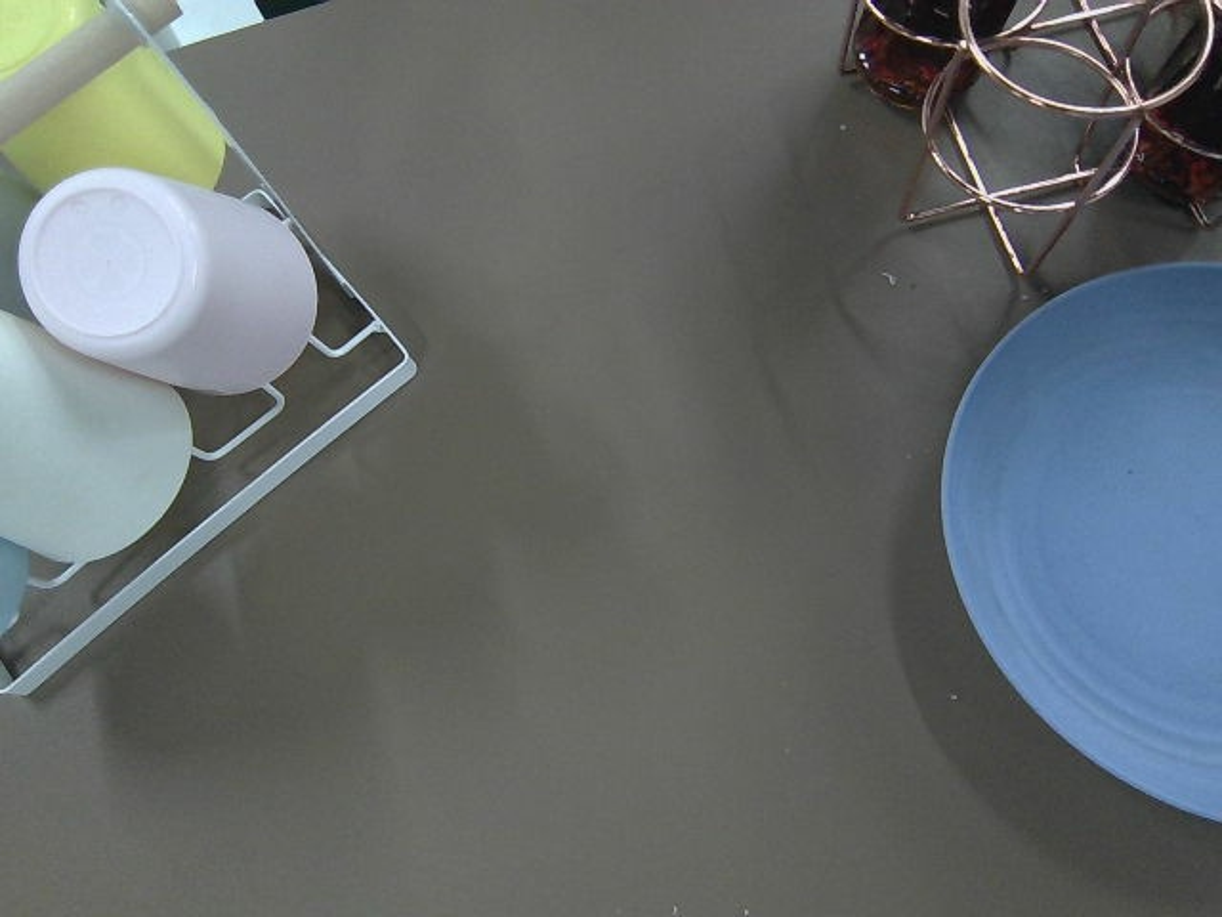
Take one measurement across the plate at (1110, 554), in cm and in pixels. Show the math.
Physical size ≈ 19.0 cm
Opposite edges: (1081, 285), (1081, 751)
Apparent size = 751 − 285 = 466 px
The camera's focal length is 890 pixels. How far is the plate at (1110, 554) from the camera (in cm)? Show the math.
Distance = focal length × physical size ÷ apparent size = 890 × 19.0 ÷ 466 = 36.3 cm
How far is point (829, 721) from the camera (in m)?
0.358
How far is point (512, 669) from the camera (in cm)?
37.6
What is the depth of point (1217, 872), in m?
0.328
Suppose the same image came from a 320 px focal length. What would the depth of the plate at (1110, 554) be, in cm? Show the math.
Distance = focal length × physical size ÷ apparent size = 320 × 19.0 ÷ 466 = 13.0 cm
